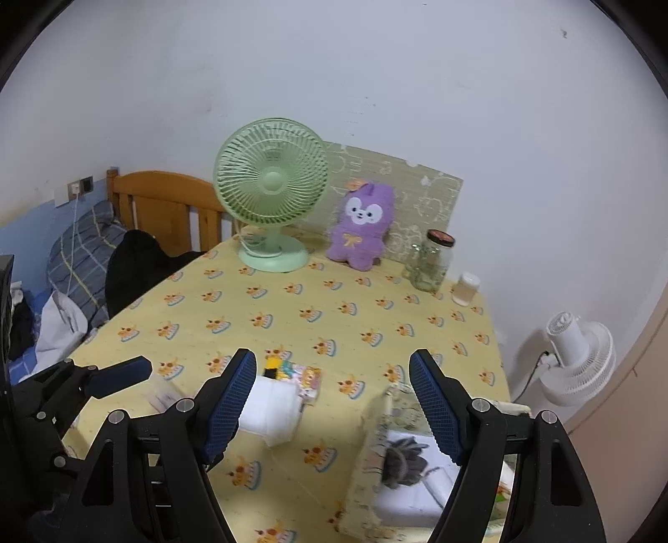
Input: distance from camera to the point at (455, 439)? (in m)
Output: I'd estimate 0.064 m.
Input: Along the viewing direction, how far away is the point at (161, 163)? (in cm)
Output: Depth: 76.2 cm.
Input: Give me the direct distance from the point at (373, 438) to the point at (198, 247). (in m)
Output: I get 0.936 m.
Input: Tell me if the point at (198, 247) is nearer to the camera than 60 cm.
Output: No.
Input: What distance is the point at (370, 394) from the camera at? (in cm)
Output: The camera is 33.7 cm from the point at (370, 394).
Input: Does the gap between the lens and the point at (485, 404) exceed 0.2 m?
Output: No.
